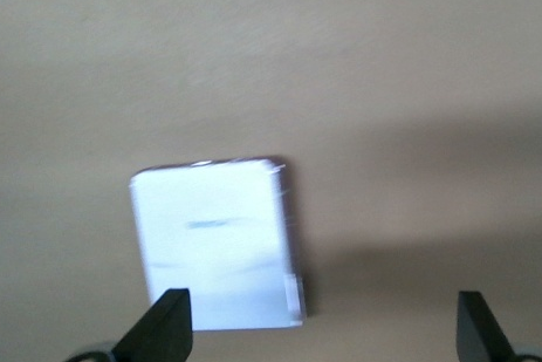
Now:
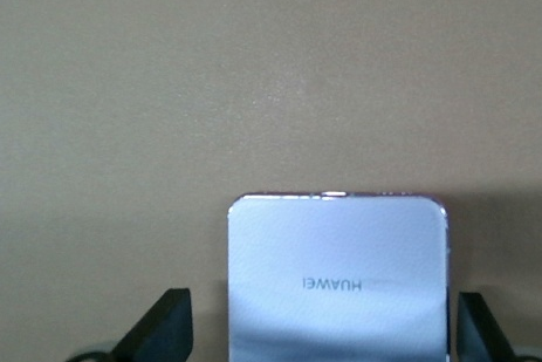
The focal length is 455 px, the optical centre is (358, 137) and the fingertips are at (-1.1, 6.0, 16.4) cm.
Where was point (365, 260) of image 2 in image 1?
[226, 206]
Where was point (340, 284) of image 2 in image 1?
[211, 224]
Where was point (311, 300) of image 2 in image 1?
[194, 237]
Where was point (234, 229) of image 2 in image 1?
[136, 194]
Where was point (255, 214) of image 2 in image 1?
[148, 183]
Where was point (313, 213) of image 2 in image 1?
[186, 179]
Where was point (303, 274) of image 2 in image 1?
[186, 220]
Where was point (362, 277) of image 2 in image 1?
[225, 217]
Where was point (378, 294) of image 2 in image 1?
[238, 228]
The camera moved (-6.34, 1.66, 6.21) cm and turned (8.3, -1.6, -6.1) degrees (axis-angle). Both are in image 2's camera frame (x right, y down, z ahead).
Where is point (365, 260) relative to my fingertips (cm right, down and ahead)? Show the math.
In image 1: (226, 206)
Lens distortion: small
Corrected for the turn = (226, 206) rotated by (-8.3, 1.6, 6.1) degrees = (226, 260)
Disparity in x = 226 − 365 = -139 px
Pixels from centre = 226 − 358 = -132 px
Depth = (focal length × move right − pixels from centre × move ahead) ÷ disparity = (455 × (-6.34) − (-132) × 6.21) ÷ (-139) = (-2884.7 − (-819.72)) ÷ (-139) = -2064.98 ÷ (-139) = 14.9 cm
Right of the camera = (x − centre x) × depth ÷ focal length = (365 − 358) × 14.9 ÷ 455 = 0.2 cm
Down from the camera = (y − centre y) × depth ÷ focal length = (260 − 137) × 14.9 ÷ 455 = 4.0 cm
Offset = (right, down, depth) − fingertips = (0.2, 4.0, 14.9) − (-1.1, 6.0, 16.4) = (1.3, -2.0, -1.5) cm
Between the fingers? no
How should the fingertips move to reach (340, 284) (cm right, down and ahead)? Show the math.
In image 1: (211, 224)
Lens distortion: small
Corrected for the turn = (211, 224) rotated by (-8.3, 1.6, 6.1) degrees = (208, 277)
Disparity in x = 208 − 340 = -132 px
Pixels from centre = 208 − 358 = -150 px
Depth = (focal length × move right − pixels from centre × move ahead) ÷ disparity = (455 × (-6.34) − (-150) × 6.21) ÷ (-132) = (-2884.7 − (-931.5)) ÷ (-132) = -1953.2 ÷ (-132) = 14.8 cm
Right of the camera = (x − centre x) × depth ÷ focal length = (340 − 358) × 14.8 ÷ 455 = -0.6 cm
Down from the camera = (y − centre y) × depth ÷ focal length = (284 − 137) × 14.8 ÷ 455 = 4.8 cm
Offset = (right, down, depth) − fingertips = (-0.6, 4.8, 14.8) − (-1.1, 6.0, 16.4) = (0.5, -1.2, -1.6) cm
Between the fingers? maybe
